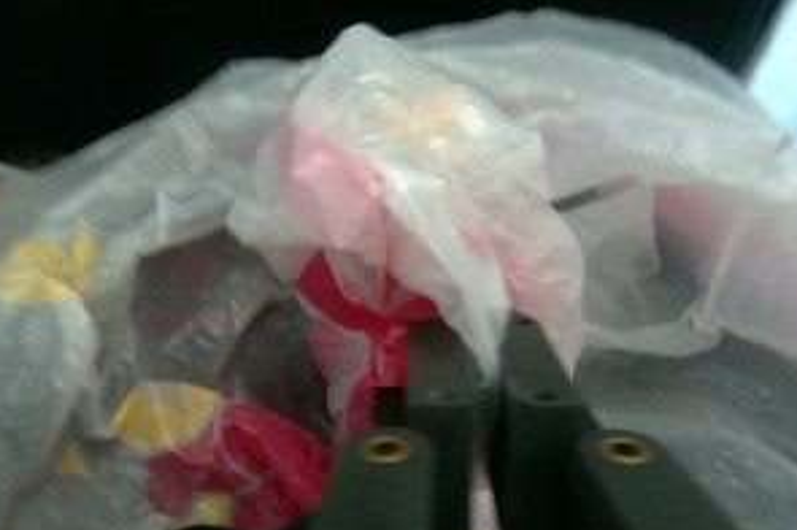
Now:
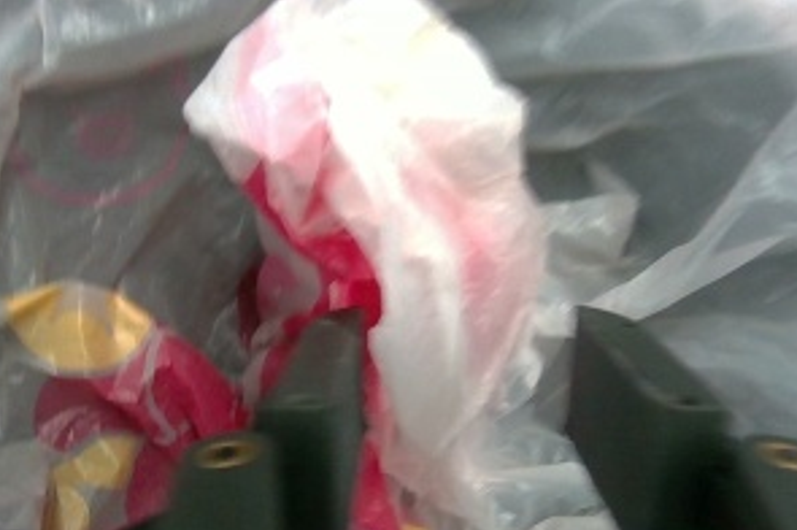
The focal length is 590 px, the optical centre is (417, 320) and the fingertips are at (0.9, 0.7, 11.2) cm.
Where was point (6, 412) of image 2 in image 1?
[125, 497]
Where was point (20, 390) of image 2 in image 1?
[131, 478]
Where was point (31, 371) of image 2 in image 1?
[134, 460]
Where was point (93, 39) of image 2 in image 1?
[190, 217]
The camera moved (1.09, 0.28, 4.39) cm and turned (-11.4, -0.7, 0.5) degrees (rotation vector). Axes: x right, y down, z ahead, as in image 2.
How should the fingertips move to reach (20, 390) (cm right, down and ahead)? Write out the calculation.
In image 1: (131, 478)
Lens distortion: small
With the camera's turn undone = (131, 478) rotated by (11.4, 0.7, -0.5) degrees = (150, 359)
Shift in x = 150 − 20 = 130 px
Pixels from centre = 150 − 417 = -267 px
Depth = (focal length × move right − pixels from centre × move ahead) / shift = (590 × 1.09 − (-267) × 4.39) / 130 = (643.1 − (-1172.13)) / 130 = 1815.23 / 130 = 14.0 cm
Right of the camera ≈ -9.6 cm
Down from the camera ≈ 1.7 cm
From the fingertips = (right, down, depth) − fingertips = (-9.6, 1.7, 14.0) − (0.9, 0.7, 11.2) = (-10.5, 1.0, 2.8) cm
Is that point where the fingertips would close? no
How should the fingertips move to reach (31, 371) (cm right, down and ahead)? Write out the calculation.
In image 1: (134, 460)
Lens distortion: small
With the camera's turn undone = (134, 460) rotated by (11.4, 0.7, -0.5) degrees = (151, 342)
Shift in x = 151 − 31 = 120 px
Pixels from centre = 151 − 417 = -266 px
Depth = (focal length × move right − pixels from centre × move ahead) / shift = (590 × 1.09 − (-266) × 4.39) / 120 = (643.1 − (-1167.74)) / 120 = 1810.84 / 120 = 15.1 cm
Right of the camera = (x − centre x) × depth / focal length = (31 − 417) × 15.1 / 590 = -9.9 cm
Down from the camera = (y − centre y) × depth / focal length = (371 − 320) × 15.1 / 590 = 1.3 cm
From the fingertips = (right, down, depth) − fingertips = (-9.9, 1.3, 15.1) − (0.9, 0.7, 11.2) = (-10.8, 0.6, 3.9) cm
Is that point where the fingertips would close? no
